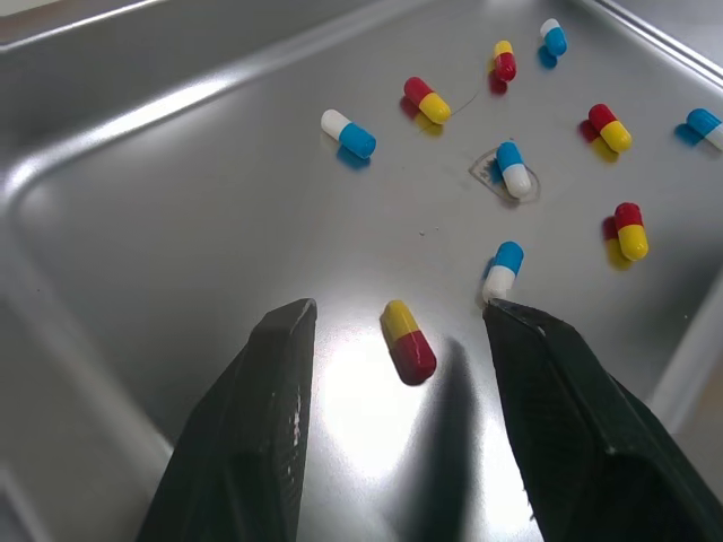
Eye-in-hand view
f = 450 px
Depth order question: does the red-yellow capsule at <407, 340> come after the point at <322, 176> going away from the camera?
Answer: no
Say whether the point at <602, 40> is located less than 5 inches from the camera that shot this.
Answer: no
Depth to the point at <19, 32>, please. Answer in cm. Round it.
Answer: Roughly 11 centimeters from the viewpoint.
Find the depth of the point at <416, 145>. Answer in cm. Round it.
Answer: I'd say 15 centimeters.
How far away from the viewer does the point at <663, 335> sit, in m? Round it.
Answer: 0.13 meters or so.
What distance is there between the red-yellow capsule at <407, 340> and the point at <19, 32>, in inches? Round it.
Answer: ~5 inches
